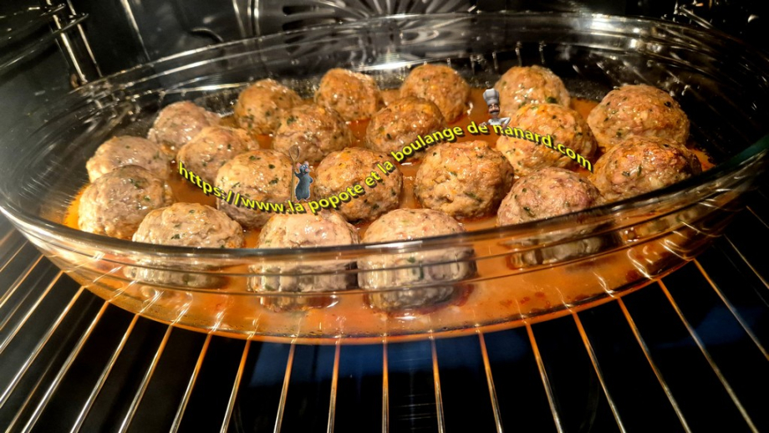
Operator: Distance of the meatball at <413, 261> from the lens in cm? Answer in a sentence.
Robot: It's about 23.5 centimetres away.
Operator: how far is the meatball at <413, 261> from the browned meatball at <643, 167> in real life
Give it in cm. Answer in a sentence.
Robot: The distance is about 13.1 centimetres.
Operator: What's the distance between pixel <67, 201> and pixel <163, 334> in cm? Tell me briefly.
Robot: Just about 14.7 centimetres.
Operator: Straight-line distance, pixel <455, 255> to pixel <572, 228> in cm? Tell me briefly.
Robot: Looks like 4.4 centimetres.
Operator: What depth does the camera see the browned meatball at <643, 167> at in cm? Answer in a sentence.
Robot: The camera is 29.7 centimetres from the browned meatball at <643, 167>.
Operator: Compare the depth of pixel <67, 201> and pixel <572, 228>; which is closer to the camera? Tell me briefly.
Robot: pixel <572, 228>
Operator: Which is nearer to the camera, would you say: pixel <455, 255> or pixel <163, 334>? Answer in a sentence.
Robot: Pixel <455, 255> is nearer the lens.
